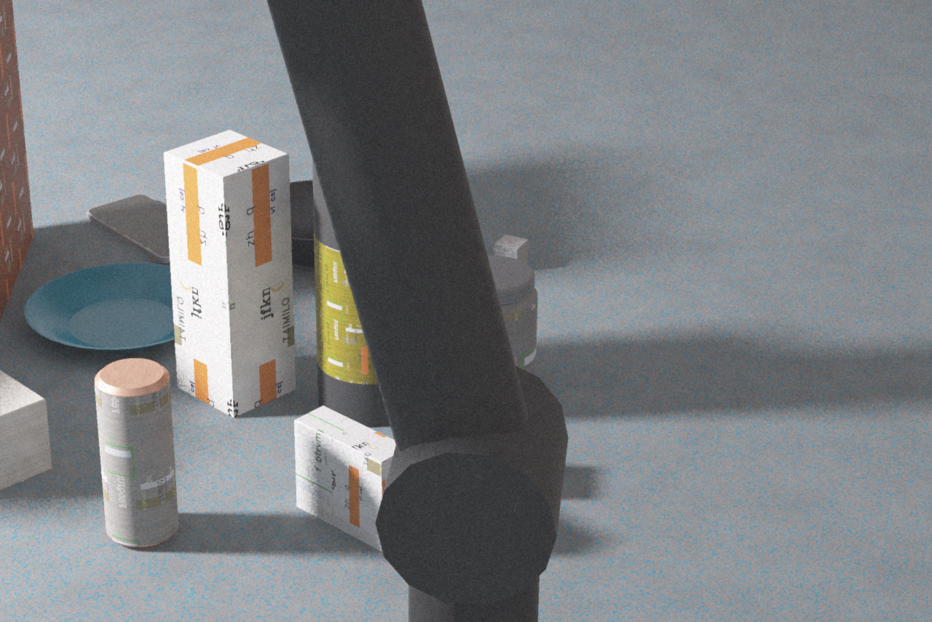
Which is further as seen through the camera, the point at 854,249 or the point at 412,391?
the point at 854,249

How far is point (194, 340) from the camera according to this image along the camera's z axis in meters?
1.69

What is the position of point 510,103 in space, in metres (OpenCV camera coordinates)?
(0.049, -0.233, 2.325)

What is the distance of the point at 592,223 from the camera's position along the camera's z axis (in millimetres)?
2039

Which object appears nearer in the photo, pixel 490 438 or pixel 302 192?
pixel 490 438

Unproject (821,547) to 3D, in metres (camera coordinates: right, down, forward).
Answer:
(0.262, 0.174, 1.530)

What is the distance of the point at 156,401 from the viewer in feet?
4.82

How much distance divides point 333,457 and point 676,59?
1.08 meters

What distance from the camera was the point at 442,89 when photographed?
3.760ft

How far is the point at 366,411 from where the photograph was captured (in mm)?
1672

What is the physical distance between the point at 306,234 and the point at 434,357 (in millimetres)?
837

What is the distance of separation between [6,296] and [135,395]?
17.72 inches

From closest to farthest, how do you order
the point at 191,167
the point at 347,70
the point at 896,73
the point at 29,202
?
the point at 347,70, the point at 191,167, the point at 29,202, the point at 896,73

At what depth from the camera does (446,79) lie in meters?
2.39

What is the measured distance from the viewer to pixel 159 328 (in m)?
1.82

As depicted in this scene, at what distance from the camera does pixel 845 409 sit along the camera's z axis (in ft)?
5.62

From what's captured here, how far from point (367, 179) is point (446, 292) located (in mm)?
82

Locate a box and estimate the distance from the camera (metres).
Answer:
(341,472), 1.518 metres
